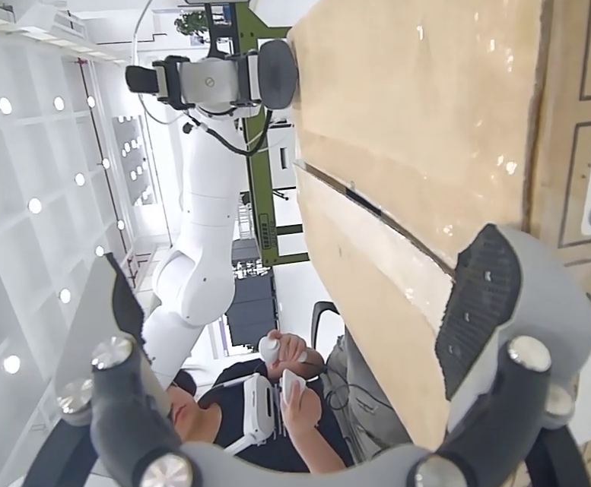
<question>Can you tell how far the spot at [6, 104] is from the camera? Round it. Tell me briefly.</question>
<answer>Around 488 cm.</answer>
<question>Depth to the spot at [87, 332], please. Round it. Tell me briefly.</question>
<answer>Close to 9 cm.</answer>
<question>What is the direct line distance between the spot at [384, 405] and the spot at [351, 368]? Round it. Answer in a sentence.</question>
<answer>That's roughly 11 cm.</answer>
<question>which is nearer, the spot at [384, 405] or the spot at [434, 74]
Tell me briefly.</question>
<answer>Looks like the spot at [434, 74].</answer>
<question>Out of the spot at [157, 434] and the spot at [357, 449], which is closer in? Answer in a sentence.</question>
<answer>The spot at [157, 434] is nearer.</answer>
<question>Report the point-to-point distance between the spot at [357, 449] and the spot at [87, 332]. Round it. Tell me briefly.</question>
<answer>Around 96 cm.</answer>
<question>How far away does the spot at [351, 368] sit from the point where this was shot? Round it. Tell me briefly.</question>
<answer>Around 85 cm.</answer>
